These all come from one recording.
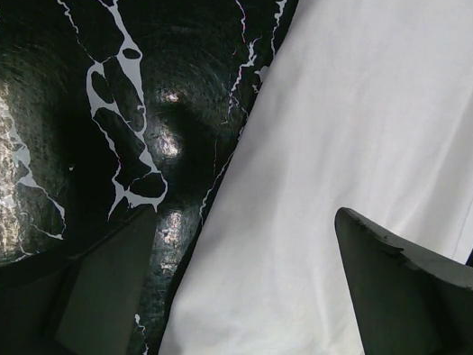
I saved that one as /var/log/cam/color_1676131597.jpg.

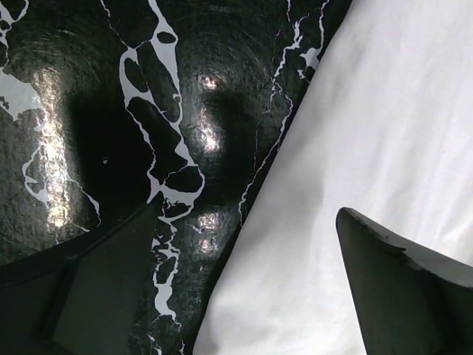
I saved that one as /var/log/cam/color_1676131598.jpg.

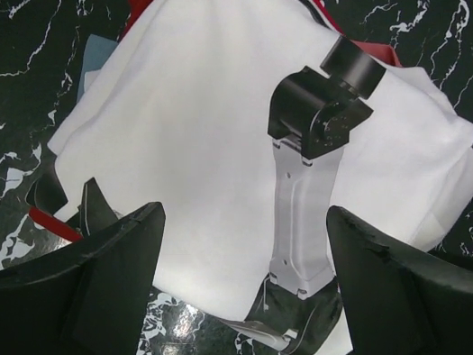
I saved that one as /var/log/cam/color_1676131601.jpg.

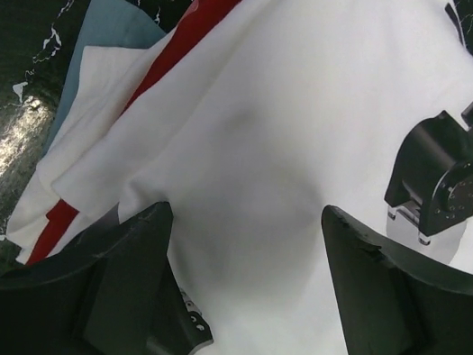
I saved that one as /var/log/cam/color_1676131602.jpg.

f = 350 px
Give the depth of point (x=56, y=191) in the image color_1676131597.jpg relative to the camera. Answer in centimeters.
It's 15.9cm away.
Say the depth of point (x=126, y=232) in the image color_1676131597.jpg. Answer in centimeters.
Approximately 11.6cm.
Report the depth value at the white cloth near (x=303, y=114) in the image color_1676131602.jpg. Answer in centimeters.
About 14.1cm.
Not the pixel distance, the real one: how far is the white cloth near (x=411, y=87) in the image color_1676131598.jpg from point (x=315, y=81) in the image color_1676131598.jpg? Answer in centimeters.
I get 5.4cm.
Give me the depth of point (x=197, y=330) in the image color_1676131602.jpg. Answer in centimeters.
14.7cm, roughly.
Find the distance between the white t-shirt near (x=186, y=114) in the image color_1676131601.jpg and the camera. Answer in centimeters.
Around 21.2cm.
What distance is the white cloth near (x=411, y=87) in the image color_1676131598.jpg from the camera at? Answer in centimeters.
Its depth is about 17.5cm.
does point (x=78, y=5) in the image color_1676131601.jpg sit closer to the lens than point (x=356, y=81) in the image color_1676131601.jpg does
No
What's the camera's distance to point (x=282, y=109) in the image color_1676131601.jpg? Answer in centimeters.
It's about 22.6cm away.
